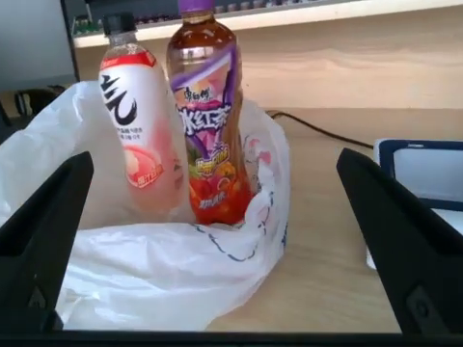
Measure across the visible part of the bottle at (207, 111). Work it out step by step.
Physical span ≈ 5.4 cm
Endpoints: (180, 114), (240, 109)
Span in the image = √((240 − 180)² + (114 − 109)²) = 60 px
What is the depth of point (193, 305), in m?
0.217
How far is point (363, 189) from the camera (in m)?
0.102
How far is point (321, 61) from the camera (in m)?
0.530
